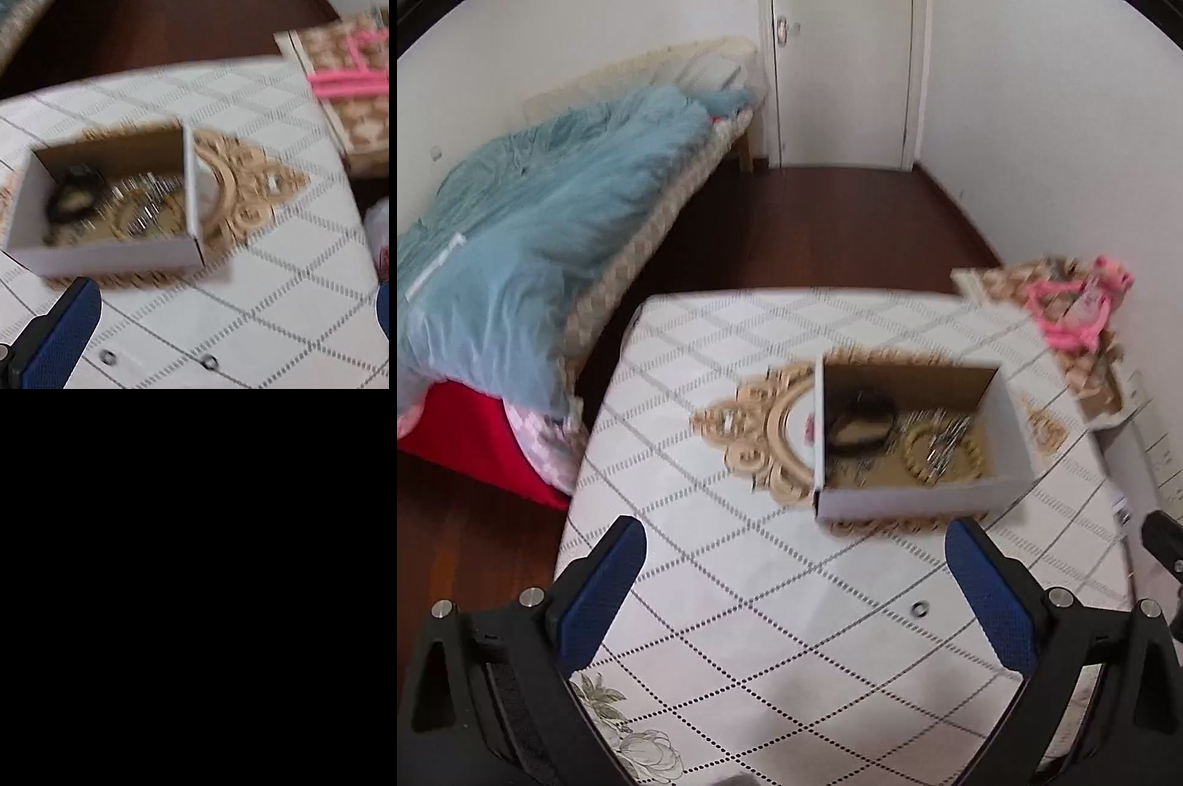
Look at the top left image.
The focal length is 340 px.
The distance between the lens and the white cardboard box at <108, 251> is 27.2 cm.
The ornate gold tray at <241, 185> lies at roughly 35.9 cm from the camera.
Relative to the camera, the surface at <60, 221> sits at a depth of 35.8 cm.
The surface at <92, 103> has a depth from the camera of 46.9 cm.
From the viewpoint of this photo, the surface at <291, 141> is 38.1 cm away.
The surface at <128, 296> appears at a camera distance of 30.9 cm.
